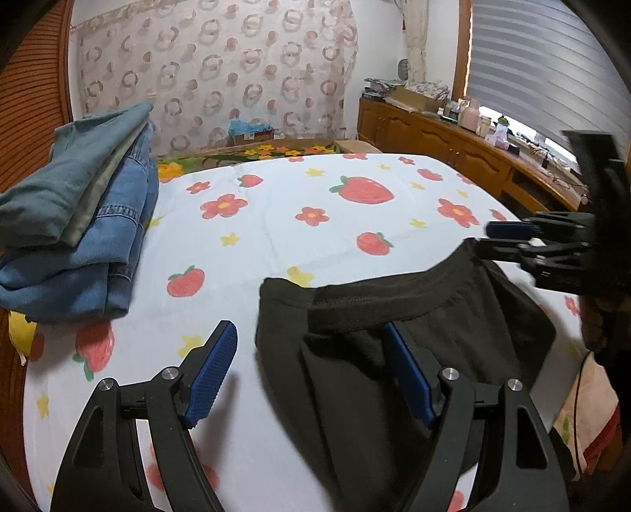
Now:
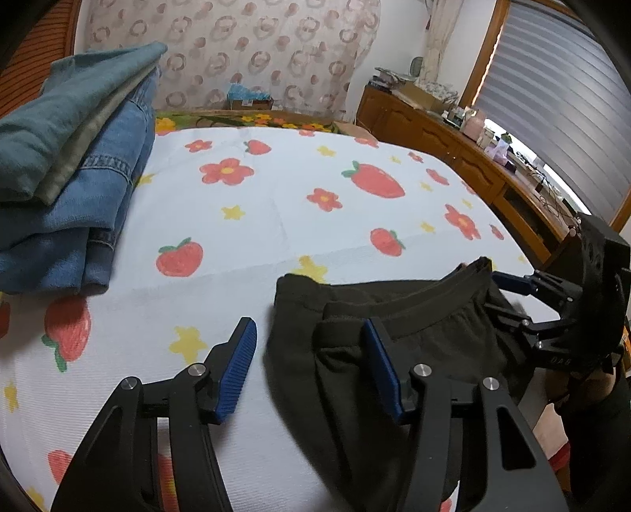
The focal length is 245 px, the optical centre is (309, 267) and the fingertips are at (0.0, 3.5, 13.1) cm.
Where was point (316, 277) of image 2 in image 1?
[302, 283]
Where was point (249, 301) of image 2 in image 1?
[244, 309]
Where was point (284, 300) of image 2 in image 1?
[266, 301]
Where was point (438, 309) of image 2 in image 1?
[432, 296]
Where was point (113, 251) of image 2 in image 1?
[131, 282]
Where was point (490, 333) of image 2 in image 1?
[497, 312]
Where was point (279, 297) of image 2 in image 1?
[262, 299]
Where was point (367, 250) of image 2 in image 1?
[353, 253]
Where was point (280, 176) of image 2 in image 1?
[270, 202]
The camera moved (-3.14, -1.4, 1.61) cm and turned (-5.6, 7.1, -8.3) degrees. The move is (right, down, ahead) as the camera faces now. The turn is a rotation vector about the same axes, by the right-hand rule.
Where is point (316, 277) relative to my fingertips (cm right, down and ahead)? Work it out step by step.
Match in image 1: (302, 283)
Lens distortion: small
With the camera's turn undone = (302, 283) rotated by (5.6, -7.1, 8.3) degrees = (271, 256)
Parallax in x = 271 - 316 = -45 px
Pixels from centre = 271 - 309 = -38 px
Depth = (focal length * move right - pixels from centre * move ahead) / parallax = (245 * (-3.14) - (-38) * 1.61) / (-45) = (-769.3 - (-61.18)) / (-45) = -708.12 / (-45) = 15.7 cm
Right of the camera = (x - centre x) * depth / focal length = (316 - 309) * 15.7 / 245 = 0.4 cm
Down from the camera = (y - centre y) * depth / focal length = (277 - 267) * 15.7 / 245 = 0.6 cm
From the fingertips = (right, down, depth) - fingertips = (0.4, 0.6, 15.7) - (0.0, 3.5, 13.1) = (0.4, -2.9, 2.6) cm
Is that point where the fingertips would close? no
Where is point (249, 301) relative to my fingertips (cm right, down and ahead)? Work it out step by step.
Match in image 1: (244, 309)
Lens distortion: small
With the camera's turn undone = (244, 309) rotated by (5.6, -7.1, 8.3) degrees = (207, 274)
Parallax in x = 207 - 249 = -42 px
Pixels from centre = 207 - 309 = -102 px
Depth = (focal length * move right - pixels from centre * move ahead) / parallax = (245 * (-3.14) - (-102) * 1.61) / (-42) = (-769.3 - (-164.22)) / (-42) = -605.08 / (-42) = 14.4 cm
Right of the camera = (x - centre x) * depth / focal length = (249 - 309) * 14.4 / 245 = -3.5 cm
Down from the camera = (y - centre y) * depth / focal length = (301 - 267) * 14.4 / 245 = 2.0 cm
From the fingertips = (right, down, depth) - fingertips = (-3.5, 2.0, 14.4) - (0.0, 3.5, 13.1) = (-3.5, -1.5, 1.3) cm
Is that point where the fingertips would close? no
